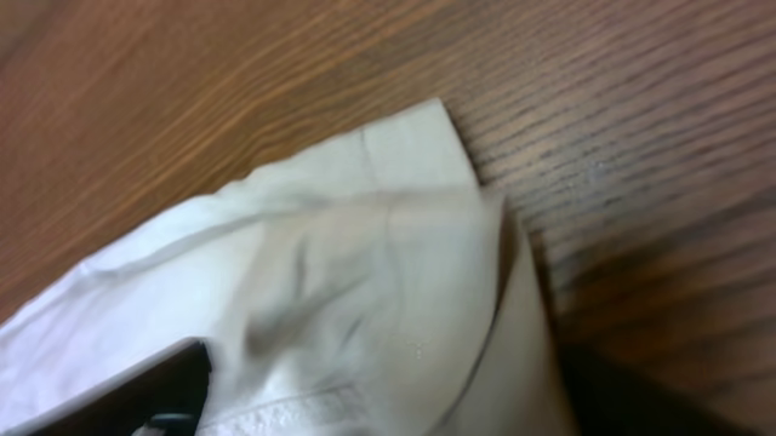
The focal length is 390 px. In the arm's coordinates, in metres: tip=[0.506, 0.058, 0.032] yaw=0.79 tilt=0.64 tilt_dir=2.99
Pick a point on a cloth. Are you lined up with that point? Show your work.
Cloth: pixel (321, 267)
Spot straight below the gripper: (420, 337)
Offset right in the image ≈ -0.035 m
Offset up in the image ≈ 0.020 m
Image right, in the arm's axes = (cos(yaw), sin(yaw)) = (cos(0.79), sin(0.79)) = (0.704, 0.710)
Image up, in the arm's axes = (-sin(yaw), cos(yaw)) = (-0.710, 0.704)
Move = offset right × image right + offset up × image up = -0.035 × (0.704, 0.710) + 0.020 × (-0.710, 0.704) = (-0.039, -0.011) m
New position = tip + move = (0.506, 0.058) + (-0.039, -0.011) = (0.467, 0.047) m
Distance to move = √((-0.039)² + (-0.011)²) = 0.041 m
Lined up (within 0.02 m)? 0.041 ≥ 0.02, so no
